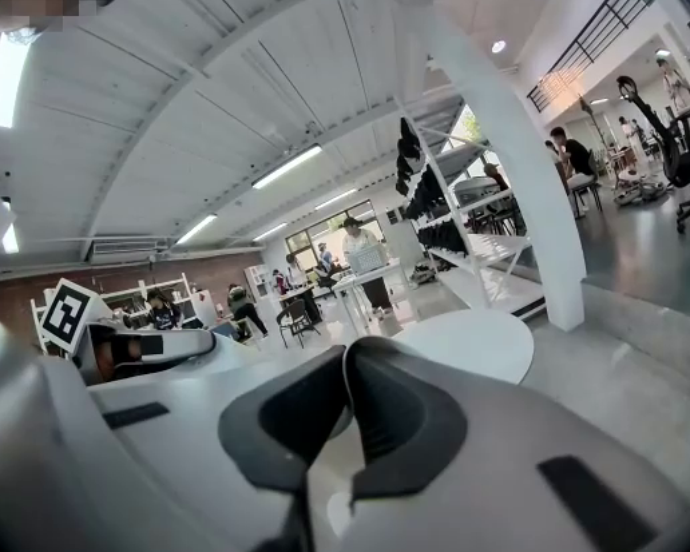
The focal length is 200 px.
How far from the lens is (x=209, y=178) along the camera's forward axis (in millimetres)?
2604

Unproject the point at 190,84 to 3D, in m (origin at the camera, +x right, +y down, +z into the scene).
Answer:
(-1.261, -1.469, 0.954)

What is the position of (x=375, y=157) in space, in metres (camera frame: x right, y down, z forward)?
(0.692, -2.705, 4.114)

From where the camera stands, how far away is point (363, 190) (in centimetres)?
455.7

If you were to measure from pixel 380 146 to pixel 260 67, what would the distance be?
302.0cm

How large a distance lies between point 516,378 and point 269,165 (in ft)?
12.334

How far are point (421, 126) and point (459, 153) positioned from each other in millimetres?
512

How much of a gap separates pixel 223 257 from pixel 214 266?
15.03 inches

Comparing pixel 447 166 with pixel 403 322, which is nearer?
pixel 447 166

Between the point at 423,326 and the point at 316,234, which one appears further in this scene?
the point at 316,234

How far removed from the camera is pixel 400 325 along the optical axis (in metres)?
2.525

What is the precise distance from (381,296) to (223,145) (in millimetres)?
3074

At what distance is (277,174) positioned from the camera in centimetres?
268.4

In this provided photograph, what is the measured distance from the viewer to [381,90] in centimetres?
205.6

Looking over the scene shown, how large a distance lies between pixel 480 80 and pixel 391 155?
146.18 inches

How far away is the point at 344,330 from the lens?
3156 millimetres

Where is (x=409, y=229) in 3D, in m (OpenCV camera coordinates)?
(1.592, -1.124, 4.729)

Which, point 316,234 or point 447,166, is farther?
point 316,234

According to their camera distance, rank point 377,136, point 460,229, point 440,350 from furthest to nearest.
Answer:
point 377,136, point 460,229, point 440,350

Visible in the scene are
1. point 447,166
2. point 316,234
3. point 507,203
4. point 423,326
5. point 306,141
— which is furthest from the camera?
point 316,234

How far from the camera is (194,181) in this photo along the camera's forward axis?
2478 mm

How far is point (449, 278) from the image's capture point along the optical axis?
2.904m

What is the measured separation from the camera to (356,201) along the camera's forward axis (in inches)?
181.34
